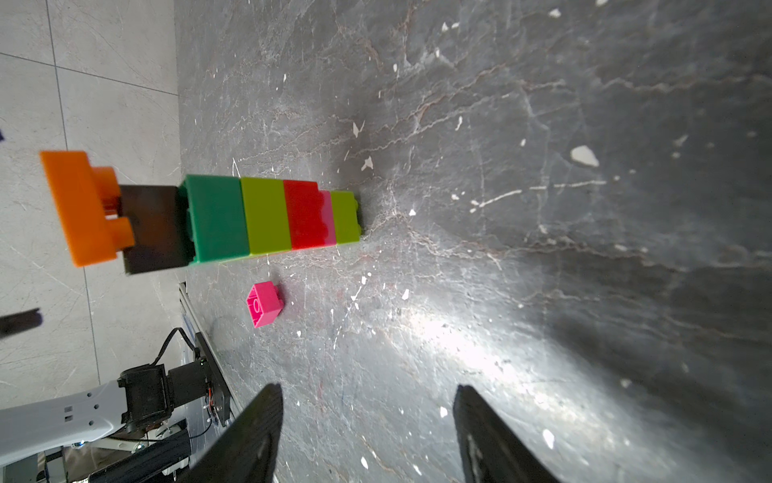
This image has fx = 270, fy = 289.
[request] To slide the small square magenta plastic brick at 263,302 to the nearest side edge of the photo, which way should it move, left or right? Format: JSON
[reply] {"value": "left"}
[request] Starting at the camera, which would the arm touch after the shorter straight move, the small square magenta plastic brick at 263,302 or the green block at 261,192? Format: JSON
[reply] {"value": "the green block"}
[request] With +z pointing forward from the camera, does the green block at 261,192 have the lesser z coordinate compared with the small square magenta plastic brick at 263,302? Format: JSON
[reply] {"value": "yes"}
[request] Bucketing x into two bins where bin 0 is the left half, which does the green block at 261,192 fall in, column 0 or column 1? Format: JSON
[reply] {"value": "column 0"}
